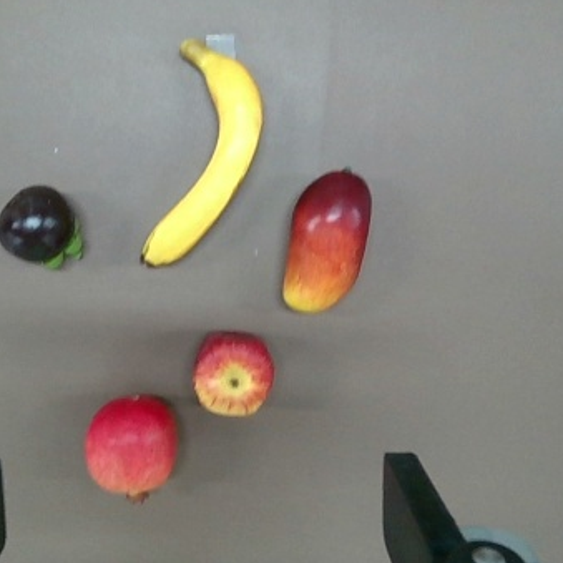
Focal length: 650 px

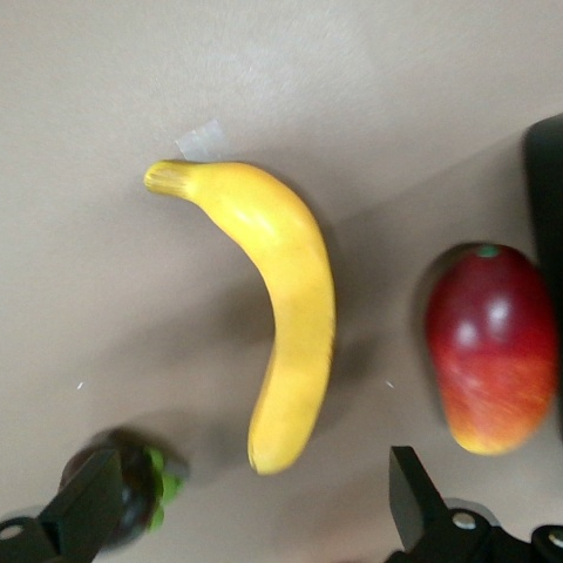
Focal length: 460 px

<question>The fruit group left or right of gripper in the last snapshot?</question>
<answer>right</answer>
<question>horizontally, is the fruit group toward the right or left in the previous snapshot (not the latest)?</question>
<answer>left</answer>
